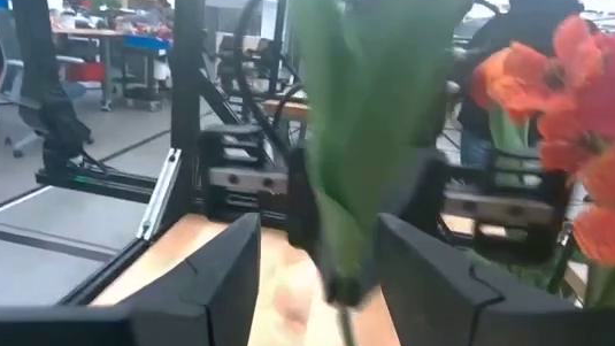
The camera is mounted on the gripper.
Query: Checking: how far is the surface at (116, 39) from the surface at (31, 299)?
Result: 3.111m
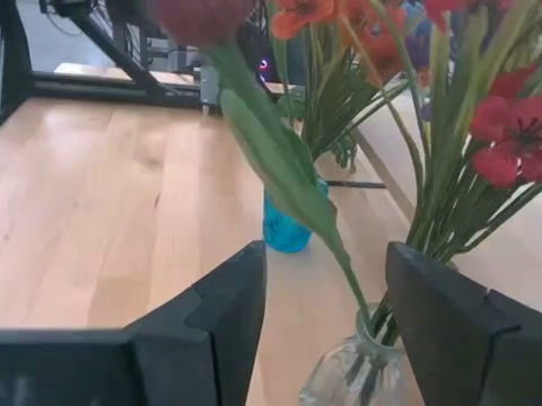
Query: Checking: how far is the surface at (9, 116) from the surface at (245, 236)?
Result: 0.422m
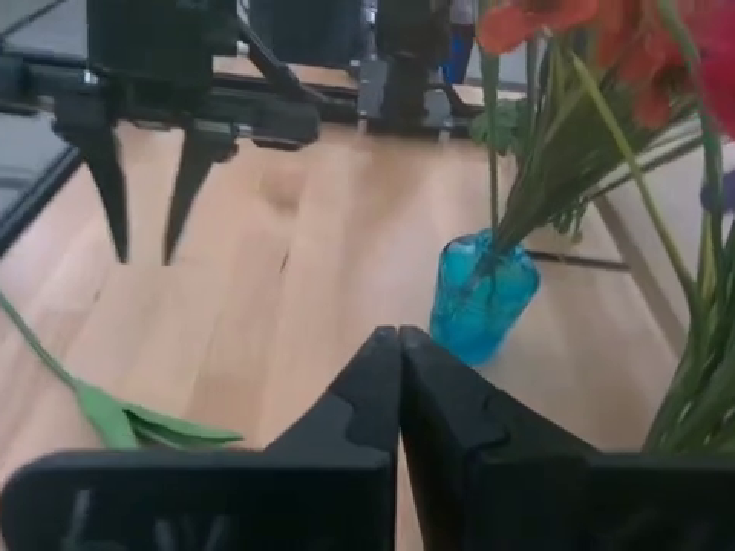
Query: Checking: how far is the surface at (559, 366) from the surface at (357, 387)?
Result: 0.351m
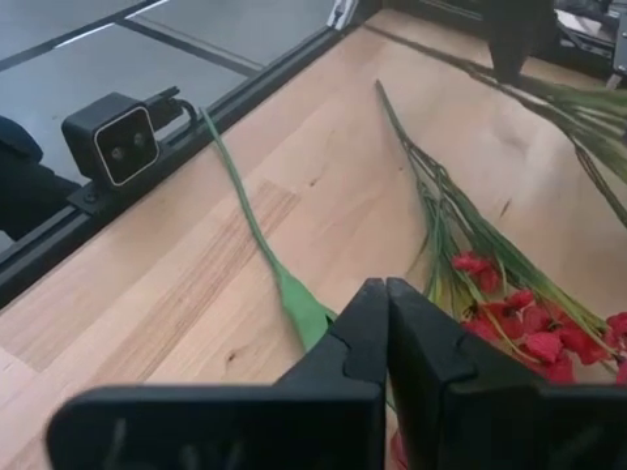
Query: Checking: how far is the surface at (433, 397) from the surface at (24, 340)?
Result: 0.235m
